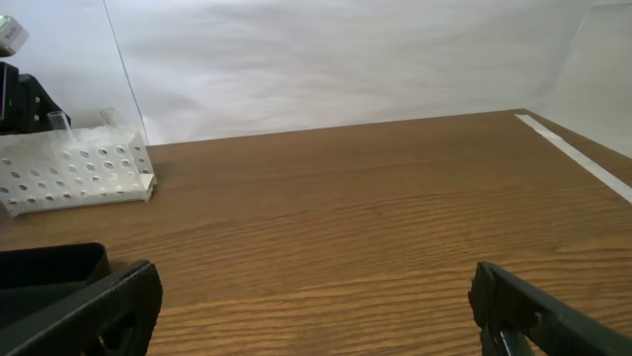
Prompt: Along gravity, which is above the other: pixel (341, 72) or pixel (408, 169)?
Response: Pixel (341, 72)

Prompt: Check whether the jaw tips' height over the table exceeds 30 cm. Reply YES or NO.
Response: NO

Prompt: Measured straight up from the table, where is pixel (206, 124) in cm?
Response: 3 cm

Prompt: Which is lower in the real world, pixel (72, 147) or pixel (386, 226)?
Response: Pixel (386, 226)

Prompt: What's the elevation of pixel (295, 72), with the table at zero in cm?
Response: 11 cm

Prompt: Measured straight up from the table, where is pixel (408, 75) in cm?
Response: 9 cm

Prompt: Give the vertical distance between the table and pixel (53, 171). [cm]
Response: 6 cm

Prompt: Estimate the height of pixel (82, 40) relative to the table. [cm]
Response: 19 cm

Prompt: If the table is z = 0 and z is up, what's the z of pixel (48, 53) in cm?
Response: 17 cm

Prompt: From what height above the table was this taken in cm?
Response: 25 cm

